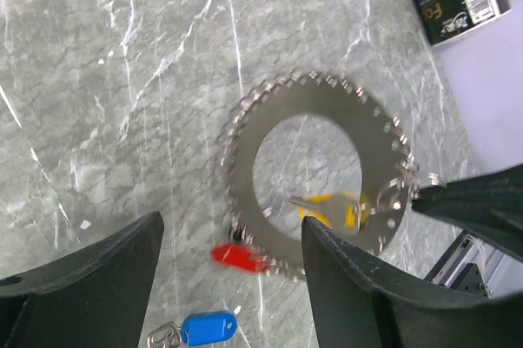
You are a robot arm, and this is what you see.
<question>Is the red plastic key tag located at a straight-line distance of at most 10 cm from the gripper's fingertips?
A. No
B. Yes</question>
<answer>A</answer>
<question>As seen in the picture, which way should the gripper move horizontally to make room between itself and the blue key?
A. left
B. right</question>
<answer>B</answer>
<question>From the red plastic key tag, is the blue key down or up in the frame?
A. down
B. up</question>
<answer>A</answer>
